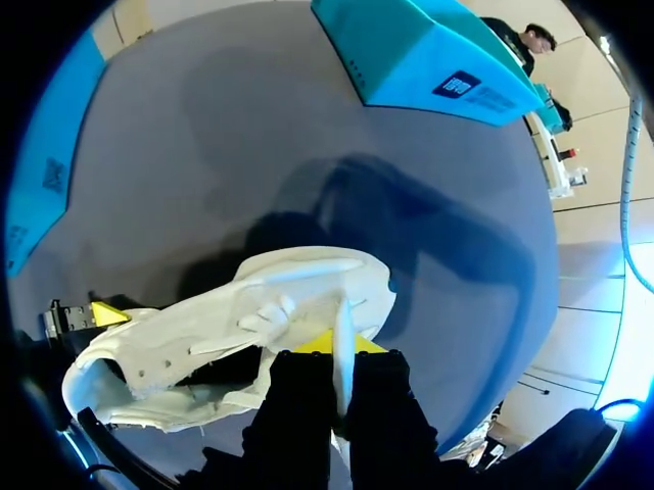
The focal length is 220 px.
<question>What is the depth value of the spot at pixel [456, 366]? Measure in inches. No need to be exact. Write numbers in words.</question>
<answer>Ten inches</answer>
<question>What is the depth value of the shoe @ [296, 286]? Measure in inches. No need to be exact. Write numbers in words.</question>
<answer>Five inches</answer>
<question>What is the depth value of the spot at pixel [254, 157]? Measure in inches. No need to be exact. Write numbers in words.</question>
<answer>Seven inches</answer>
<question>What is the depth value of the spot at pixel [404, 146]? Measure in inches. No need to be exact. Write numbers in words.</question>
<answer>Nine inches</answer>
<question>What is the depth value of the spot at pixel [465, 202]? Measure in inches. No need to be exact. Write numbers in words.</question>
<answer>Ten inches</answer>
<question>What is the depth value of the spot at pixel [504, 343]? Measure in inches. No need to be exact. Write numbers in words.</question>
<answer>Twelve inches</answer>
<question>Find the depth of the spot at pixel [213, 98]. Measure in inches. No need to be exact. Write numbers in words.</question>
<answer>Six inches</answer>
